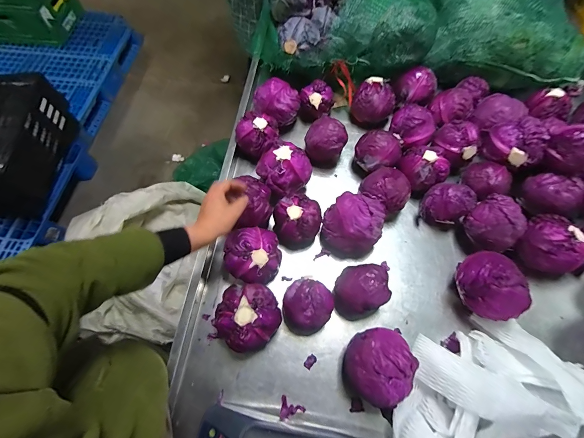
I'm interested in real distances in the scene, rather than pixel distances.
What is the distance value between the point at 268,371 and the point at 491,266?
0.482 metres

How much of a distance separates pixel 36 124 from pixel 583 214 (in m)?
2.005

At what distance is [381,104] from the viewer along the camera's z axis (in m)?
0.777

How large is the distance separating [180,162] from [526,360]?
165.9 cm

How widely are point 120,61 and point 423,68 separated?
1.932 metres

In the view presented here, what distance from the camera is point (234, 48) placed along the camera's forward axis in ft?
6.490

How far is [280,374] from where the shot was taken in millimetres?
588

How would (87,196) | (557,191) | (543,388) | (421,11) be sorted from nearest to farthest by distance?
(543,388) → (557,191) → (421,11) → (87,196)

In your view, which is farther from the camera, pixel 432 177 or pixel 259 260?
pixel 432 177

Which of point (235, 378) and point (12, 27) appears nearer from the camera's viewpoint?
point (235, 378)

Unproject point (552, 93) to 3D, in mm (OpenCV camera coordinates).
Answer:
(700, -338, 782)

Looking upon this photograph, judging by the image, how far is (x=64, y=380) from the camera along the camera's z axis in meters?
0.353

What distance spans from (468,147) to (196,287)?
716mm

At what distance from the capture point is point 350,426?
55.6cm

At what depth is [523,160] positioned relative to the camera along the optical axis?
0.659 metres

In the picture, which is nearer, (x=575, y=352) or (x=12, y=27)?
(x=575, y=352)

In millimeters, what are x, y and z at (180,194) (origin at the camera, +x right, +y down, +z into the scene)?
(-492, -108, 1282)

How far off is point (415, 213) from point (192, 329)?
0.598 meters

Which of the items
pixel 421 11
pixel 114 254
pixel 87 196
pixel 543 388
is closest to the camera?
pixel 114 254

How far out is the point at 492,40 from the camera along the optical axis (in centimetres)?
79.6

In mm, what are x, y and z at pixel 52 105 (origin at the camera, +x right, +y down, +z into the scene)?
(-1110, -529, 1353)

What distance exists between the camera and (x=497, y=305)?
55.9 cm

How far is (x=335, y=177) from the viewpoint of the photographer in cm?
79.4
